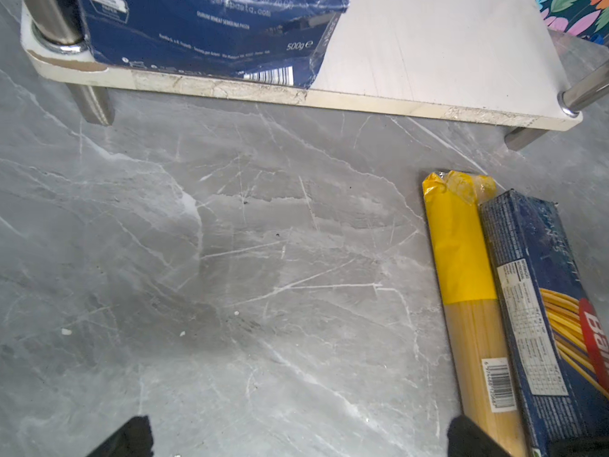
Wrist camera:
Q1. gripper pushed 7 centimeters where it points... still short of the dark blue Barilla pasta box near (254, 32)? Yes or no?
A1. Yes

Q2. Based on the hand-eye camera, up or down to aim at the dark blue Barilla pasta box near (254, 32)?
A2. Up

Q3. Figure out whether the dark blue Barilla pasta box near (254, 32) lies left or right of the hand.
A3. Left

